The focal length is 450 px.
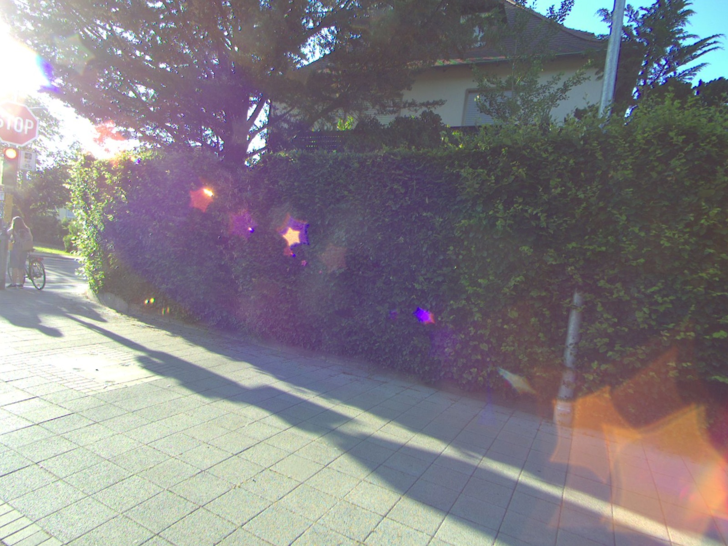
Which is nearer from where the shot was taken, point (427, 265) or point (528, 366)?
point (528, 366)

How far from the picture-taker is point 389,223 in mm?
5690

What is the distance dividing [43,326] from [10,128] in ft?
18.3

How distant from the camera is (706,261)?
437 cm

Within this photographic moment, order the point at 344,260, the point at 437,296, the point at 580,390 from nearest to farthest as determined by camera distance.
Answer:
the point at 580,390 < the point at 437,296 < the point at 344,260

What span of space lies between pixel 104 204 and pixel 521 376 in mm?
7752

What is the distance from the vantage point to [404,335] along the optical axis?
5778 mm

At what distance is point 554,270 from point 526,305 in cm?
47

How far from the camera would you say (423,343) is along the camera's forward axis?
567 cm

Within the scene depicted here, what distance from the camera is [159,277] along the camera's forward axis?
7765 mm

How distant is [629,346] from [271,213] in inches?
185

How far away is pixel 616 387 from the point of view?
4.73 m

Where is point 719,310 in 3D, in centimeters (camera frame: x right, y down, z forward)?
(327, 34, 434)

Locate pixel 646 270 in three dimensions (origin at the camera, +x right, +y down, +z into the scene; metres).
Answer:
(2.77, -0.02, 4.60)

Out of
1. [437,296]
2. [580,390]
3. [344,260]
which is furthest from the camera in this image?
[344,260]

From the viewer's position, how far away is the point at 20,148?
9681 millimetres

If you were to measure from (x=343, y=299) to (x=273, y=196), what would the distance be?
1794 millimetres

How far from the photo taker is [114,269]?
27.6 ft

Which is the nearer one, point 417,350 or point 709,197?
point 709,197

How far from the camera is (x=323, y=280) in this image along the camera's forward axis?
6.21 metres

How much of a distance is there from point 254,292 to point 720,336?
18.0 ft

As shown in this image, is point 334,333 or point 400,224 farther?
point 334,333

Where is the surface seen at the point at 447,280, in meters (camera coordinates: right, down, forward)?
(0.99, 0.09, 5.43)
